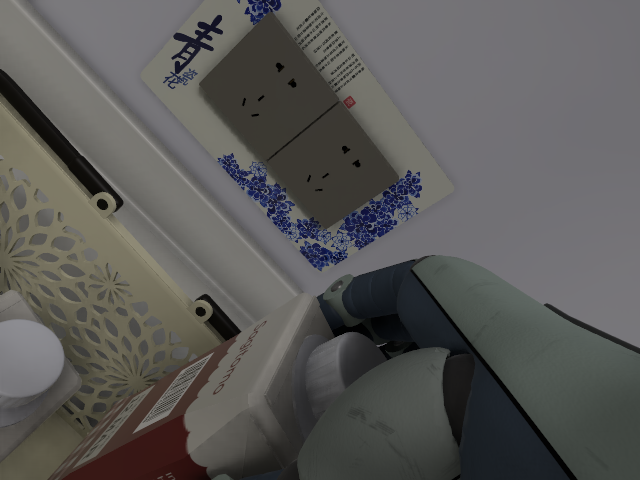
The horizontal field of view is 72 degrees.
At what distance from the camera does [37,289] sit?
24.8 centimetres

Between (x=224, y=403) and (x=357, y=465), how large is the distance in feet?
0.148

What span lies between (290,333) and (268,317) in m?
0.023

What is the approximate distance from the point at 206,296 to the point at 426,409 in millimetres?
182

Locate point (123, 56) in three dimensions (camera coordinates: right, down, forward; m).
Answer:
(-0.172, -0.160, 0.382)

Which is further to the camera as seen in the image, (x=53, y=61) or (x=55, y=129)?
(x=53, y=61)

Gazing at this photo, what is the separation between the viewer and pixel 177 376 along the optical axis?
16.0cm

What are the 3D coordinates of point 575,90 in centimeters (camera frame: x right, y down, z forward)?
(19.8, -11.6, 34.0)

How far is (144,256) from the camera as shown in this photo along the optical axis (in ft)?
0.758

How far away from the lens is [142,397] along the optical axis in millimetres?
170

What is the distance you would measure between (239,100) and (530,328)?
0.345m

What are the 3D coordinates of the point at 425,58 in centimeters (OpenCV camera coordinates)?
(8.3, -14.3, 34.5)

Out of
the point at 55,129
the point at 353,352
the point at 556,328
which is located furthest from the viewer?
the point at 55,129

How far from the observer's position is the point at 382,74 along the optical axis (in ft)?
1.168

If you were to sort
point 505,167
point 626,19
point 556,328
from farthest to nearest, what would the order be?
1. point 505,167
2. point 626,19
3. point 556,328

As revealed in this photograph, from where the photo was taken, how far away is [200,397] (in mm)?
124

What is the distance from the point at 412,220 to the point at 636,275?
0.213 metres

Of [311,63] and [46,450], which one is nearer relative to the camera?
[46,450]

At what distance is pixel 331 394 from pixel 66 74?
39.7 centimetres

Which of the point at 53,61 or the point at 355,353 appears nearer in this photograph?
the point at 355,353

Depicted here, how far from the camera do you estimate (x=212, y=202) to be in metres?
0.429

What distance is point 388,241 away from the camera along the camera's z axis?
16.93 inches

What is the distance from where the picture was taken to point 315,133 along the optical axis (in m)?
0.377
